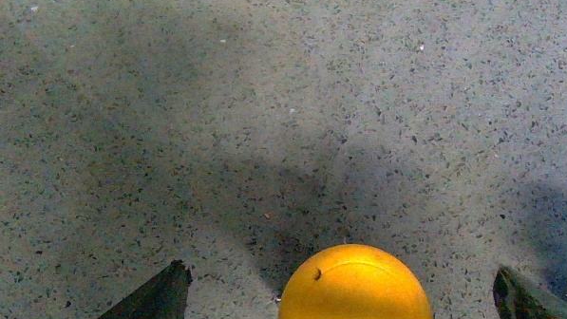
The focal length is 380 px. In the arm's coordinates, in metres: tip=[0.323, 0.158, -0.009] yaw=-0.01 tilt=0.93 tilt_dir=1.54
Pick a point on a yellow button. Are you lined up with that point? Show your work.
Yellow button: pixel (355, 316)
Spot straight below the gripper: (336, 276)
Gap right in the image: about 0.003 m
Gap up in the image: about -0.011 m
Image right, in the arm's axes = (cos(yaw), sin(yaw)) = (cos(-0.01), sin(-0.01)) = (1.000, -0.010)
Image up, in the arm's axes = (-sin(yaw), cos(yaw)) = (0.010, 1.000)
Move = gap right * image right + gap up * image up = 0.003 * (1.000, -0.010) + (-0.011) * (0.010, 1.000) = (0.003, -0.011) m
Target = tip + move = (0.323, 0.158) + (0.003, -0.011) = (0.326, 0.147) m
Length of the move = sqrt(0.003^2 + (-0.011)^2) = 0.011 m
Lined up (within 0.02 m)? 0.011 < 0.02, so yes
